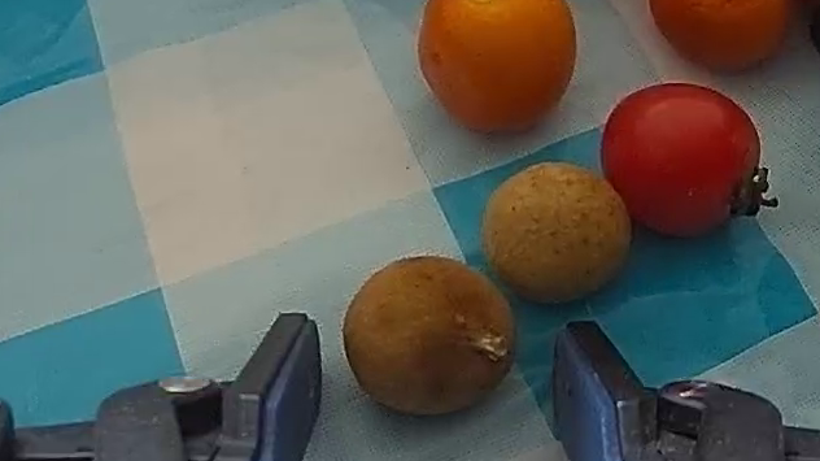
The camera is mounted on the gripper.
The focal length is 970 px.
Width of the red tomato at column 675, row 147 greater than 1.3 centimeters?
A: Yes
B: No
A

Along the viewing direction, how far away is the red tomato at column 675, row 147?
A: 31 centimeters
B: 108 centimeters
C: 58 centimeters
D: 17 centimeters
D

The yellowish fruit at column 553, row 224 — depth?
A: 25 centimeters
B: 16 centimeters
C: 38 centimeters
B

